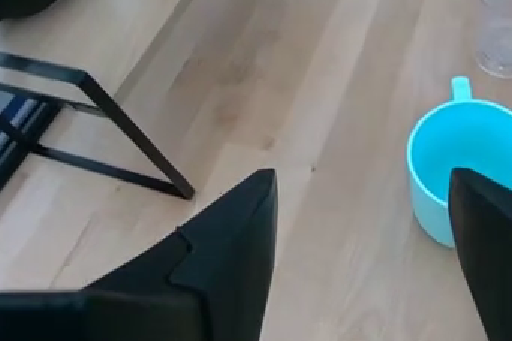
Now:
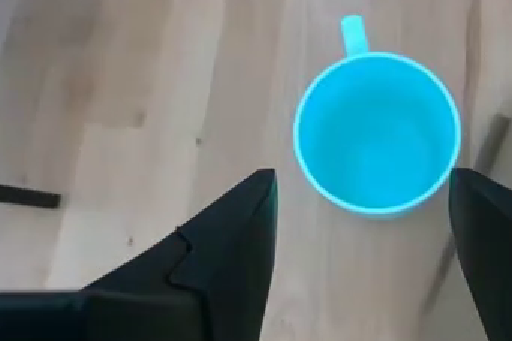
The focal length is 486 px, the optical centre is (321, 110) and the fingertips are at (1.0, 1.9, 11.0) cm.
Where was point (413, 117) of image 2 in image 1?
[502, 159]
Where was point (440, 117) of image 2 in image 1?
out of view
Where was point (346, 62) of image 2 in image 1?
[455, 103]
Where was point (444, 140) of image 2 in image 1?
out of view
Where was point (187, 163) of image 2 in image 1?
[302, 184]
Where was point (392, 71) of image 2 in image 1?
[490, 116]
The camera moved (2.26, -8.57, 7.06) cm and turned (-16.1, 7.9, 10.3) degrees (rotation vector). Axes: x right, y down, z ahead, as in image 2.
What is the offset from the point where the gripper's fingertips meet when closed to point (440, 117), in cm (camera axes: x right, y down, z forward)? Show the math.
Match in image 1: out of view, so can't triangulate
Depth by eye ≈ 26.6 cm
Right of the camera = (x − centre x) × depth / focal length = (440 − 321) × 26.6 / 486 = 6.5 cm
Down from the camera = (y − centre y) × depth / focal length = (117 − 110) × 26.6 / 486 = 0.4 cm
Offset = (right, down, depth) − fingertips = (6.5, 0.4, 26.6) − (1.0, 1.9, 11.0) = (5.5, -1.5, 15.6) cm
Is that point where the fingertips would close? no
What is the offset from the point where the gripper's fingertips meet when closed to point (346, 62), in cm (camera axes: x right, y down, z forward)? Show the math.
Match in image 1: (455, 103)
Lens distortion: small
Without the rotation = (455, 103) rotated by (16.1, -7.9, -10.3) degrees = (374, -54)
Disparity in y = -54 − 62 = -116 px
Pixels from centre = -54 − 110 = -164 px
Depth = (focal length × move down − pixels from centre × move ahead) / disparity = (486 × (-8.57) − (-164) × 7.06) / (-116) = (-4165.02 − (-1157.84)) / (-116) = -3007.18 / (-116) = 25.9 cm
Right of the camera = (x − centre x) × depth / focal length = (346 − 321) × 25.9 / 486 = 1.3 cm
Down from the camera = (y − centre y) × depth / focal length = (62 − 110) × 25.9 / 486 = -2.6 cm
Offset = (right, down, depth) − fingertips = (1.3, -2.6, 25.9) − (1.0, 1.9, 11.0) = (0.3, -4.5, 14.9) cm
Is that point where the fingertips would close? no
